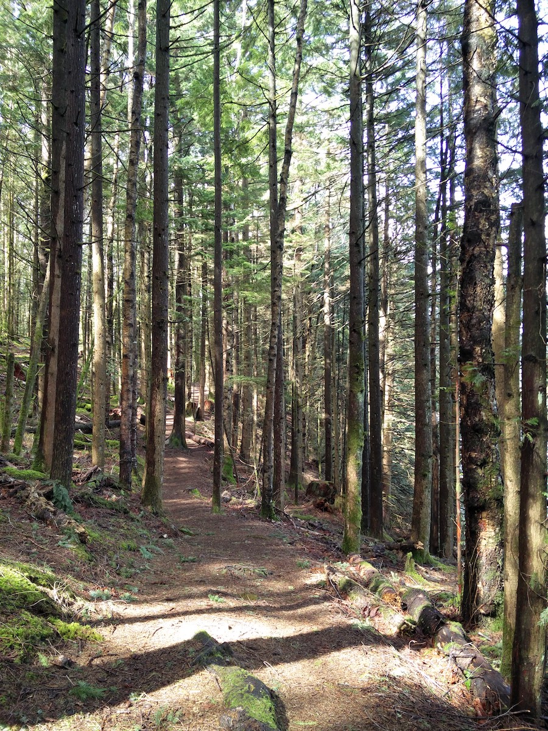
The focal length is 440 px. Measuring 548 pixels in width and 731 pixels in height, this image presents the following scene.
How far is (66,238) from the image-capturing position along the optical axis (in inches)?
257

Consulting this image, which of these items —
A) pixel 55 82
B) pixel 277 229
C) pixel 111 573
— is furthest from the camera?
pixel 277 229

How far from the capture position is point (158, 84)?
9305mm

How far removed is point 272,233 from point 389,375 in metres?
8.21

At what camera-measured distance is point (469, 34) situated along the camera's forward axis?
5.73 metres

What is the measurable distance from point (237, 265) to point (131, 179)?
26.3 ft

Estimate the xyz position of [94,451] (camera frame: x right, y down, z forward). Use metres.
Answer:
(-4.15, 1.99, 10.20)

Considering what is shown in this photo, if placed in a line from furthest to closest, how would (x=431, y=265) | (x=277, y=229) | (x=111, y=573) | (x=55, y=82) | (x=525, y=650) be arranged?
(x=431, y=265) > (x=277, y=229) > (x=55, y=82) > (x=111, y=573) > (x=525, y=650)

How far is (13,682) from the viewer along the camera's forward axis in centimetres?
292

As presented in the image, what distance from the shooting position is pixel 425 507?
1049 cm

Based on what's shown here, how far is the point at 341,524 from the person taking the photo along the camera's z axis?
15.5m

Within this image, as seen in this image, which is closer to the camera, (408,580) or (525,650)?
(525,650)

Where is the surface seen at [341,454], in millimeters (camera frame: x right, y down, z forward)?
(3712, 4887, 24312)

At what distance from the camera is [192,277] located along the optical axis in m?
20.1

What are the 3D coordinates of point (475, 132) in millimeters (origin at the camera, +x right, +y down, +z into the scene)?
(2610, -3012, 5699)

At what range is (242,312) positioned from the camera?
2439 centimetres

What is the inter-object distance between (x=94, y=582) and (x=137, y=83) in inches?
397

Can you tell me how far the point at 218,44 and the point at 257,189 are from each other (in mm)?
9452

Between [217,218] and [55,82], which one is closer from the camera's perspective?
[55,82]

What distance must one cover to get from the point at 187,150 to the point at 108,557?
691 inches

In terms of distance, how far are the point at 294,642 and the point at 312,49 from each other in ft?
47.3

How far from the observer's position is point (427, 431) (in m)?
10.6
